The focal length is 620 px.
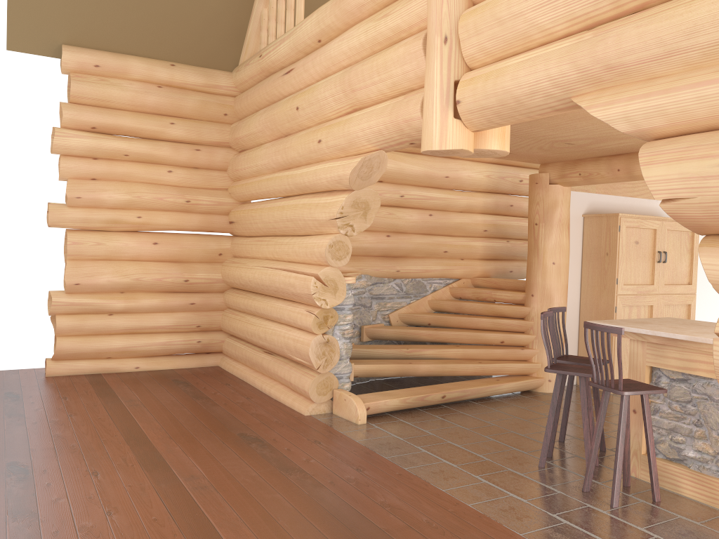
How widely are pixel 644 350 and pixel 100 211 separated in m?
6.92

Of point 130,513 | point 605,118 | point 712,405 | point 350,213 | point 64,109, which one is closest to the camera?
point 605,118

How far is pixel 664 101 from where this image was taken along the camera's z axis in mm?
3192

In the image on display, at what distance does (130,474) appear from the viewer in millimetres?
4893

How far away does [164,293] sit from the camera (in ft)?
29.6

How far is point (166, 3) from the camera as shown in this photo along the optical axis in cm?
828

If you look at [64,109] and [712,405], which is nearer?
[712,405]

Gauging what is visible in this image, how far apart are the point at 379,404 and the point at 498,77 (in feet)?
12.4

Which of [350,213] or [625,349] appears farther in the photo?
[625,349]

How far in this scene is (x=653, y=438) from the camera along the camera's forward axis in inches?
184

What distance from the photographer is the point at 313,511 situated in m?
4.31

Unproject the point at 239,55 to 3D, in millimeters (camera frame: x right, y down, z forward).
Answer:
(-1770, -3142, 9151)

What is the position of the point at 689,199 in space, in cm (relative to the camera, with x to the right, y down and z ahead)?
(159, -34, 300)

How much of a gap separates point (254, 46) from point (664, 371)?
22.7 ft

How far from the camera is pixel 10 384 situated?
7776 mm

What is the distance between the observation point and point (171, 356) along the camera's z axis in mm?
9134

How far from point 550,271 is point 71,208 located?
21.1 feet

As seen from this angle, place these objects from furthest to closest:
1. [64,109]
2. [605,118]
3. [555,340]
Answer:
[64,109] > [555,340] > [605,118]

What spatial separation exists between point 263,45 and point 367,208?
11.7 ft

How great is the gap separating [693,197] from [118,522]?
3.89m

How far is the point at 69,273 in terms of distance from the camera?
8274 millimetres

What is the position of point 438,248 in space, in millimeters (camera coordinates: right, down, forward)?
(1138, -298, 8970)

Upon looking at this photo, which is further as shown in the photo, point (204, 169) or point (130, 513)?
point (204, 169)
